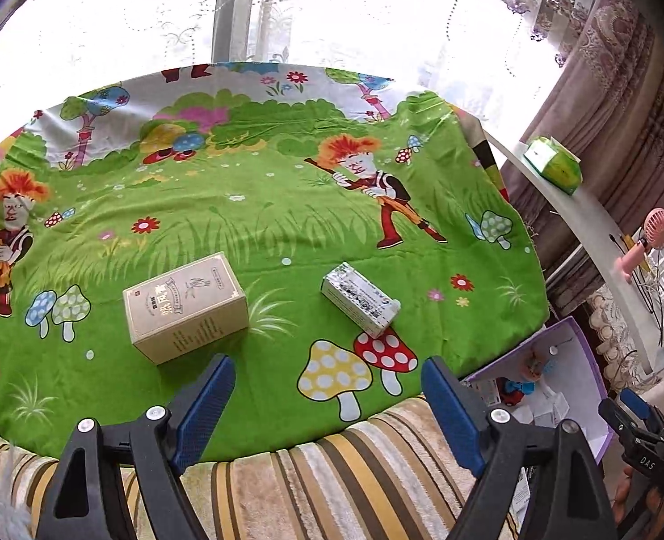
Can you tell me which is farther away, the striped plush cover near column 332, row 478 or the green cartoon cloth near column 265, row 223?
The green cartoon cloth.

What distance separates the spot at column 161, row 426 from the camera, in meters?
0.061 m.

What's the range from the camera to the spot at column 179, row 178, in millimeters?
356 mm.

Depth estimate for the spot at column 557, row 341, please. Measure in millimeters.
356 mm.

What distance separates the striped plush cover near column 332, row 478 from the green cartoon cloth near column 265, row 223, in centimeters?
27.3 cm.

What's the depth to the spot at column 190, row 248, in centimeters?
27.8 cm.

